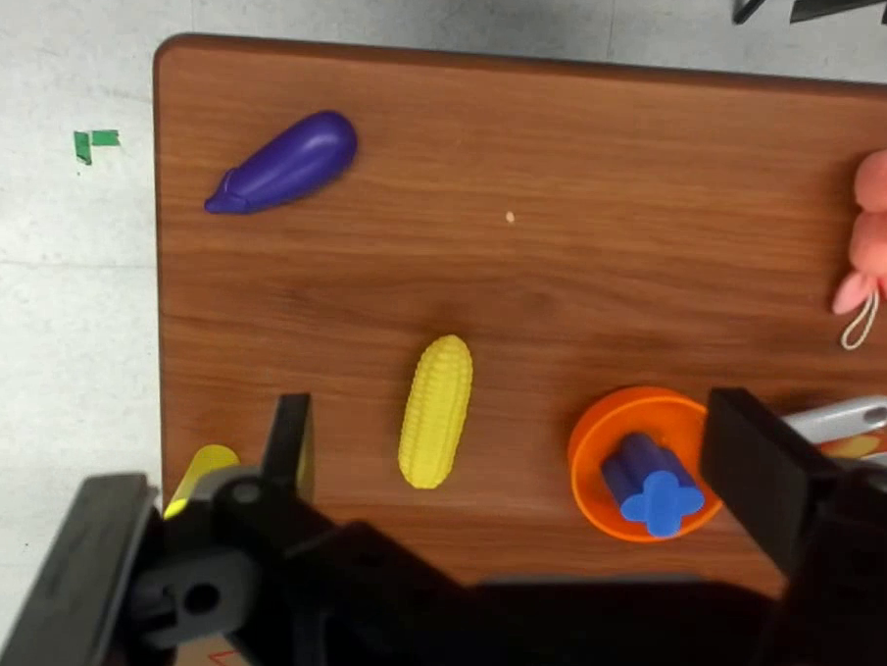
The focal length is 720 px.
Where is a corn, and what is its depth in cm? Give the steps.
Location: (435, 412)
Endpoints: (420, 488), (451, 334)
Size in pixels = sqrt((451 - 420)**2 + (488 - 334)**2) = 157 px
True size ~ 8.9 cm
Distance = focal length * true size / size in pixels = 720 * 8.9 / 157 = 40.8 cm
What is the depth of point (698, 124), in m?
0.369
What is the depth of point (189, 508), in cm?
11.8
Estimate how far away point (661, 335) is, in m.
0.407
